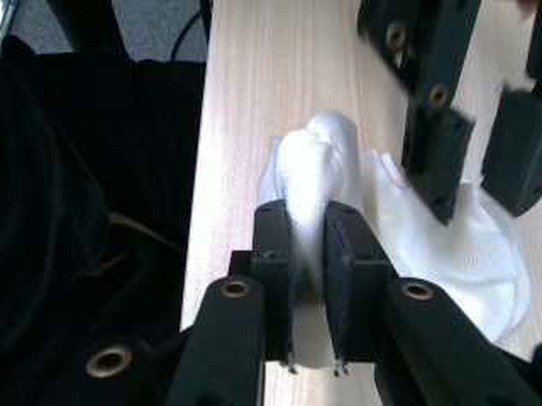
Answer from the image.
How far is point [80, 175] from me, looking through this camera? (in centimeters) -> 26.6
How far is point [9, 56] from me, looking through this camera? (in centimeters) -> 30.7
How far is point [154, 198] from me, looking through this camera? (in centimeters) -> 31.1
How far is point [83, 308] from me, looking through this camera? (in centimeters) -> 26.1
